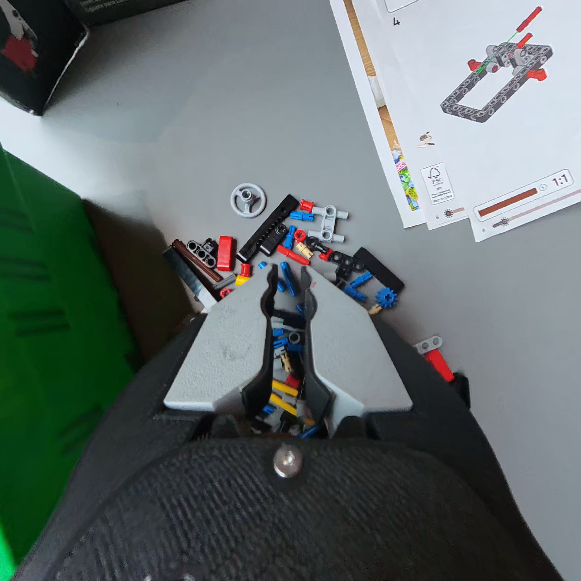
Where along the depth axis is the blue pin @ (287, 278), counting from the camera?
~16.3 cm
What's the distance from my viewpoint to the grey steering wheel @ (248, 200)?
~15.7 cm
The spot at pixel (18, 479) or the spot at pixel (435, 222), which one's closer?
the spot at pixel (18, 479)
